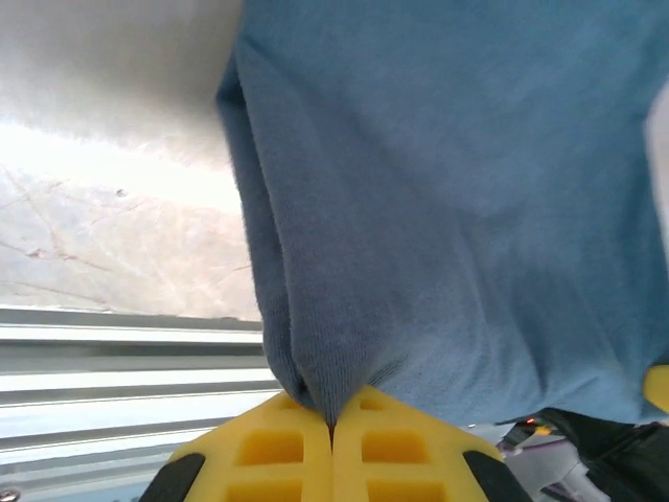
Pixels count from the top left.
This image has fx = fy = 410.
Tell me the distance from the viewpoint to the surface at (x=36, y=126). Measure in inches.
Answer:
4.8in or so.
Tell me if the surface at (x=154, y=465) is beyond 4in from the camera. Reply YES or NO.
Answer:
YES
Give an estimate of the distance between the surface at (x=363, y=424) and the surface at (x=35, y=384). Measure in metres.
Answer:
That's roughly 0.169m.
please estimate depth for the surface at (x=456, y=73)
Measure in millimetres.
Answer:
About 162mm from the camera.
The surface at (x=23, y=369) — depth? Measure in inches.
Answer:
6.6in from the camera.
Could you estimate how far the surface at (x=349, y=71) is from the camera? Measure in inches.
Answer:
Depth: 5.6in.
